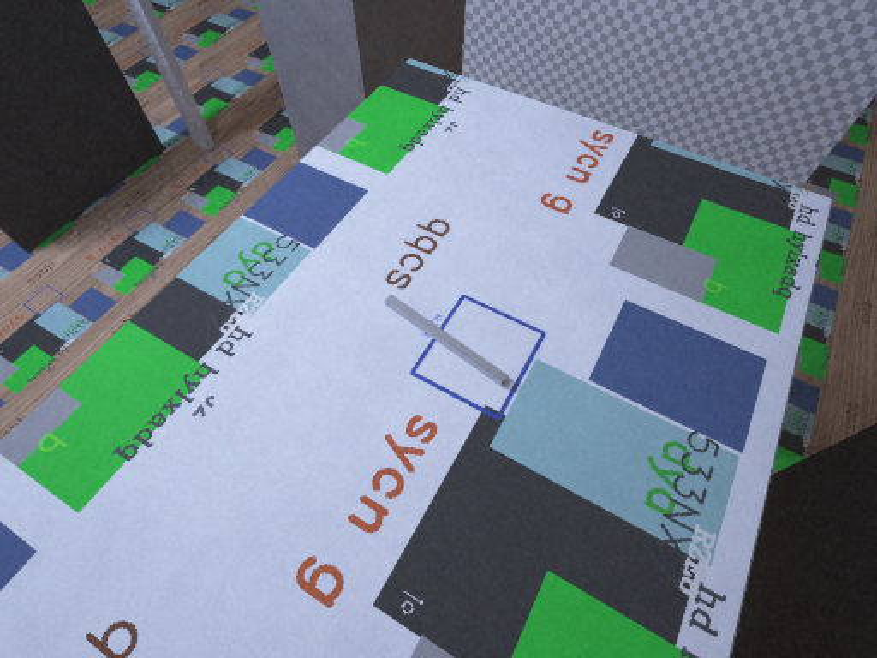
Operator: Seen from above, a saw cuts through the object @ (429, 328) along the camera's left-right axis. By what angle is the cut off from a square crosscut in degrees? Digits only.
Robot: 51
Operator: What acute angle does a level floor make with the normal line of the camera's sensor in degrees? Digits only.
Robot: 58
